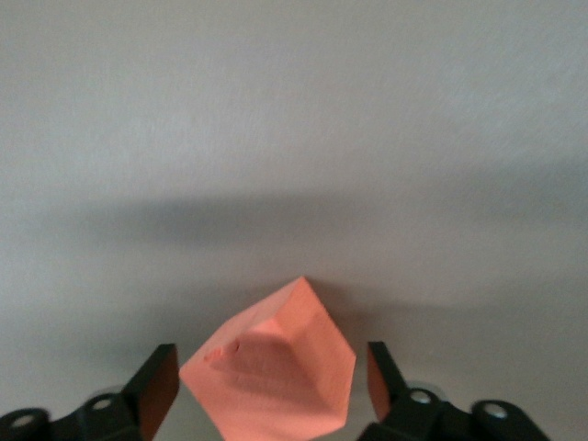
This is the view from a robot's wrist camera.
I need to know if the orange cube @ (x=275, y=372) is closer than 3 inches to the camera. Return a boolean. false
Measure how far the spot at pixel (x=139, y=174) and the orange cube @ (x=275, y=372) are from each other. 6.2 inches
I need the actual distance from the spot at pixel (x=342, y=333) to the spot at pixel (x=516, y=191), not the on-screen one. 5.0 inches
